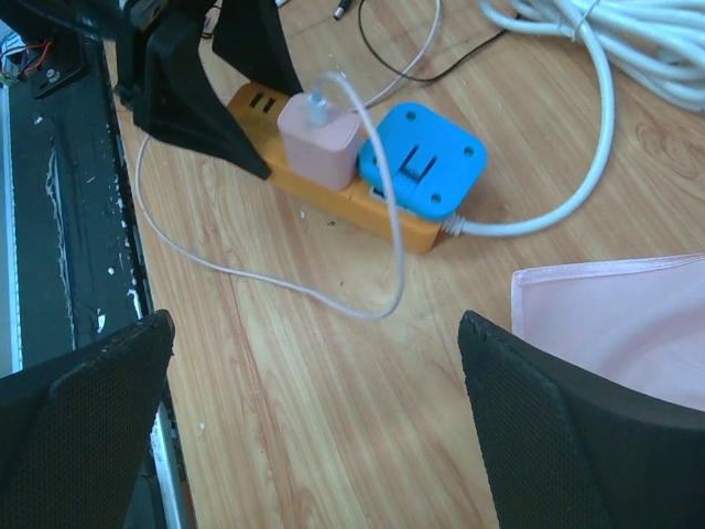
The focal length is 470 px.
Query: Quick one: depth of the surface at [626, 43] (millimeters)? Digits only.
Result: 302
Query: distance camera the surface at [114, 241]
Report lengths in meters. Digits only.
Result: 0.398
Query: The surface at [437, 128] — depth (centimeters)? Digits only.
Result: 26.8
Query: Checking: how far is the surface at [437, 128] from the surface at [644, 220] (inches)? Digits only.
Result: 5.2
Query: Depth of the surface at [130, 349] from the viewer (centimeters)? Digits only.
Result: 11.7
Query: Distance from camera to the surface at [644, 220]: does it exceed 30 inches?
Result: Nope.
